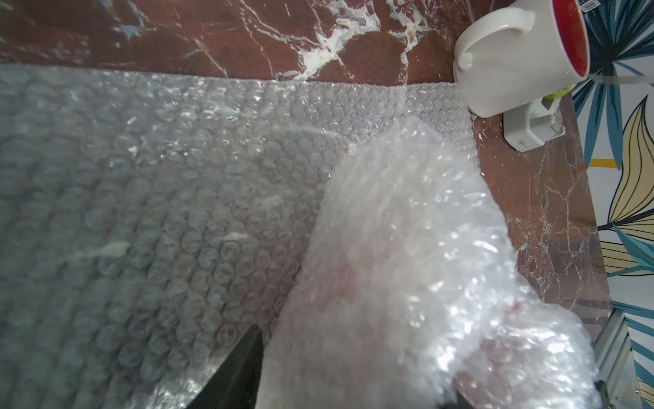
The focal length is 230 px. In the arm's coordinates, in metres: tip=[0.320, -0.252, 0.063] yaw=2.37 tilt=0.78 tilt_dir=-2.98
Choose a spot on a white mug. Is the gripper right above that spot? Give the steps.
White mug: pixel (513, 60)
Spot straight below the gripper: (286, 305)
Offset right in the image ≈ 0.181 m
Offset up in the image ≈ 0.179 m
Image right, in the arm's axes = (cos(yaw), sin(yaw)) = (cos(2.37), sin(2.37)) = (-0.717, 0.697)
Image up, in the arm's axes = (-sin(yaw), cos(yaw)) = (-0.697, -0.717)
Move = offset right · image right + offset up · image up = 0.181 · (-0.717, 0.697) + 0.179 · (-0.697, -0.717) = (-0.255, -0.002) m
New position = tip + move = (0.320, -0.252) + (-0.255, -0.002) = (0.065, -0.254) m
Distance to move = √((-0.255)² + (-0.002)²) = 0.255 m
Lined up (within 0.02 m)? 0.255 ≥ 0.02, so no
